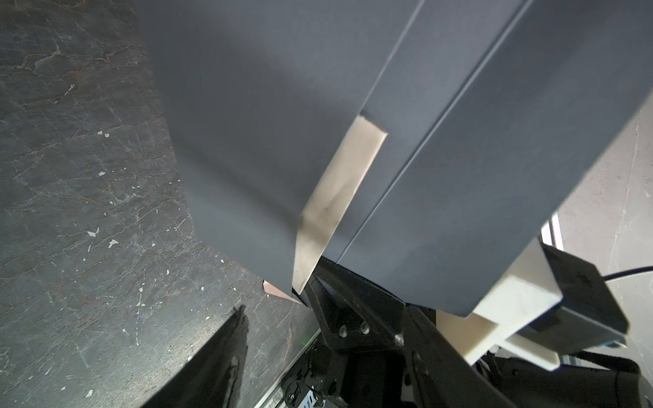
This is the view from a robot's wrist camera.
Input: Depth estimate for pixel (307, 143), please.
Output: 7.9 centimetres.
Input: Which sits further from the lens, pixel (62, 88) or pixel (324, 61)?
Output: Pixel (62, 88).
Input: what is distance of pixel (311, 62) to the camera
Output: 6.2 centimetres.
Input: For this image, determine the depth of pixel (554, 357).
Output: 9.7 centimetres.
Input: the depth at pixel (319, 91)?
Output: 6.6 centimetres.
Input: How far does pixel (319, 91) sit from pixel (316, 299)?
Output: 12.1 centimetres.
Input: Depth to pixel (316, 299), please.
Output: 14.6 centimetres.
